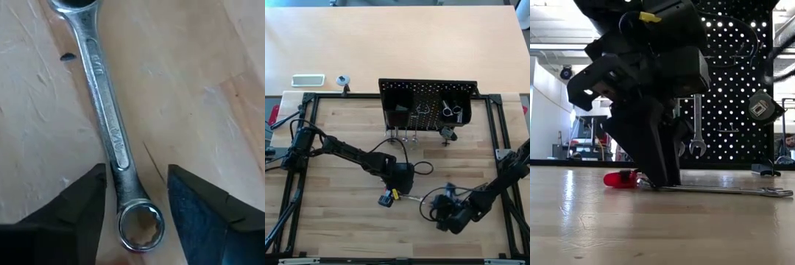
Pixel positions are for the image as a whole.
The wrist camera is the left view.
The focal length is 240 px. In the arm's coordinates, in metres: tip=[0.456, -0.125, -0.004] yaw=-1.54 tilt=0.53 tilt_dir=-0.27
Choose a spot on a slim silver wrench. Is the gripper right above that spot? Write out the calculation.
Slim silver wrench: at (104, 110)
Spot straight below the gripper: (139, 175)
Offset right in the image ≈ -0.016 m
Offset up in the image ≈ 0.030 m
Image right, in the arm's axes = (cos(yaw), sin(yaw)) = (cos(-1.54), sin(-1.54)) = (0.031, -1.000)
Image up, in the arm's axes = (-sin(yaw), cos(yaw)) = (1.000, 0.031)
Move = offset right * image right + offset up * image up = -0.016 * (0.031, -1.000) + 0.030 * (1.000, 0.031) = (0.030, 0.017) m
New position = tip + move = (0.456, -0.125) + (0.030, 0.017) = (0.486, -0.108) m
Length of the move = sqrt(0.030^2 + 0.017^2) = 0.034 m
Lined up (within 0.02 m)? 0.034 >= 0.02, so no
